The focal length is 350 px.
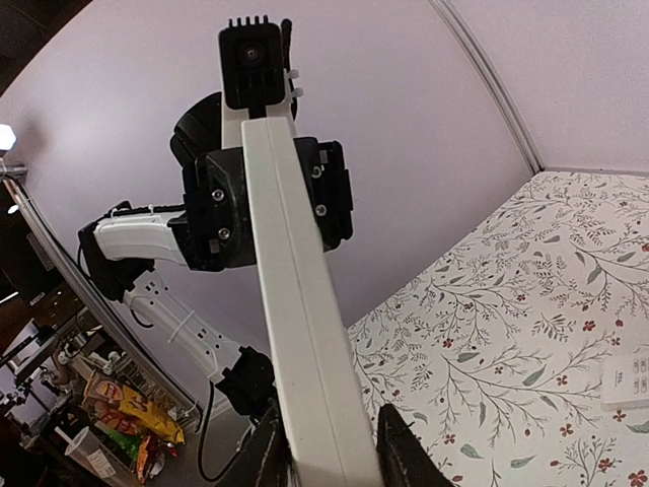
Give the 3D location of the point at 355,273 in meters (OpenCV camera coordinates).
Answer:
(0.062, 0.067, 0.727)

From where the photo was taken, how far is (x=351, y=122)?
66.9cm

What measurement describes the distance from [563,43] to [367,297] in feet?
2.139

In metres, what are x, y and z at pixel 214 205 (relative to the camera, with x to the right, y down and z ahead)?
(-0.061, -0.020, 0.182)

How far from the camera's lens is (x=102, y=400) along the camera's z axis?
23.55 inches

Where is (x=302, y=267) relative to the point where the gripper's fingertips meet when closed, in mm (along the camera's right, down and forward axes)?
(-8, -45, 2)

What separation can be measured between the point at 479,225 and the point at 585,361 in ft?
1.450

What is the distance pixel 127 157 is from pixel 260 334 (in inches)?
18.48

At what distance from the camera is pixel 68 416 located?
2488 millimetres

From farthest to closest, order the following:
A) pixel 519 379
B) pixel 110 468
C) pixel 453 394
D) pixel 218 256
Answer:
pixel 110 468, pixel 453 394, pixel 519 379, pixel 218 256

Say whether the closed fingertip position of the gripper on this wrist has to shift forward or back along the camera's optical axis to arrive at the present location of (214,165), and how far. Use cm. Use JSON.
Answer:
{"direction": "forward", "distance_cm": 8.0}

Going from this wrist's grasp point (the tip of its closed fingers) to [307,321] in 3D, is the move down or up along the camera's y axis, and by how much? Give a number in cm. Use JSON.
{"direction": "up", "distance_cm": 3.2}

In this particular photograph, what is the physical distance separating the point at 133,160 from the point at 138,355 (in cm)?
42.5

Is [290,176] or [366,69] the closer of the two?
[290,176]

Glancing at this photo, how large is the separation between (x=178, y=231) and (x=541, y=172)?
0.759m

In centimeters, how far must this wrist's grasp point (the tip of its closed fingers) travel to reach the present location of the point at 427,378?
39.3

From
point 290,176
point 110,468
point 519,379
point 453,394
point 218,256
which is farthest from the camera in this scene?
point 110,468

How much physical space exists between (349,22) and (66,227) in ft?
2.474

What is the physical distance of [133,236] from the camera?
1.222 feet

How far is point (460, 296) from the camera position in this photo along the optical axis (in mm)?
542

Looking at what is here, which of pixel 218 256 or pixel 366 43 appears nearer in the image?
pixel 218 256

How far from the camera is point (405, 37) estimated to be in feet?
2.137

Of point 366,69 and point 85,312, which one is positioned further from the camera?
point 85,312

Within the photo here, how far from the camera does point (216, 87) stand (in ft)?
2.041

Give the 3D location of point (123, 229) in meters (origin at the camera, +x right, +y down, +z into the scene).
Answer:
(-0.249, -0.015, 0.377)

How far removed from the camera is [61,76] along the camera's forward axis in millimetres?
549

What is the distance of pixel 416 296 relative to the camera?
631 mm
